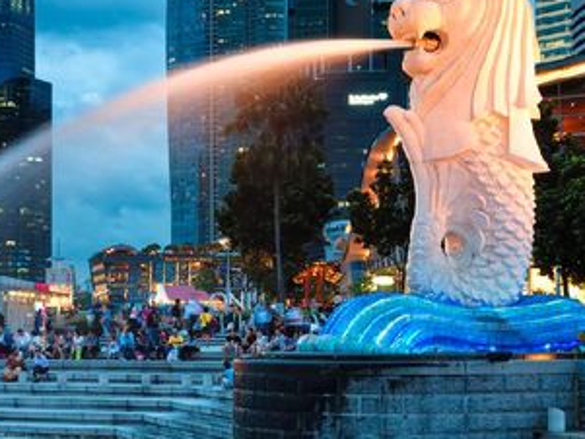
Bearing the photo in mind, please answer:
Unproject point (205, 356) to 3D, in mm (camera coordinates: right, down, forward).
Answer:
(-2449, 3836, 33411)

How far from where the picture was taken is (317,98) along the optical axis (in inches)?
2250

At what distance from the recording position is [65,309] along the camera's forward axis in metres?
76.6

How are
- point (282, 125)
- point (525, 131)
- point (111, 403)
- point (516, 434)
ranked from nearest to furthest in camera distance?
point (516, 434), point (525, 131), point (111, 403), point (282, 125)

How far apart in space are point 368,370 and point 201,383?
1304 cm

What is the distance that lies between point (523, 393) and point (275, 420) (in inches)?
127

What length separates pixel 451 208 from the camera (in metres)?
18.2

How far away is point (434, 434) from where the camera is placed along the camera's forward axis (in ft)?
49.1

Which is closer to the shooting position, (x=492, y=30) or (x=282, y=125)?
(x=492, y=30)

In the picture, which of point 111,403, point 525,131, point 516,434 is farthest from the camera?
point 111,403

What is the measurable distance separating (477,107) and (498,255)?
2.23m

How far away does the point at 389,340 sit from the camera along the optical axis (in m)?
16.4

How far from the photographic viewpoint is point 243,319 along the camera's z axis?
54483 millimetres

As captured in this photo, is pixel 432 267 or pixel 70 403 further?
pixel 70 403

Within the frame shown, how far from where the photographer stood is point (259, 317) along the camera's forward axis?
135ft

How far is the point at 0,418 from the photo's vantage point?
2693cm

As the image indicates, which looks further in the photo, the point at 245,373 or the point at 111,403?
the point at 111,403

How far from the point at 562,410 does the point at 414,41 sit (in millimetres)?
6319

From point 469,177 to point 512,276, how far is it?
5.31ft

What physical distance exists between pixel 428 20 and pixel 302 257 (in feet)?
151

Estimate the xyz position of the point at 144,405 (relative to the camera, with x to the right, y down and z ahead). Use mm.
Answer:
(-3276, 4117, 26436)

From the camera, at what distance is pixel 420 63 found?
1848cm

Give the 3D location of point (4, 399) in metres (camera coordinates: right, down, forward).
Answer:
(-6.84, 4.28, 28.27)
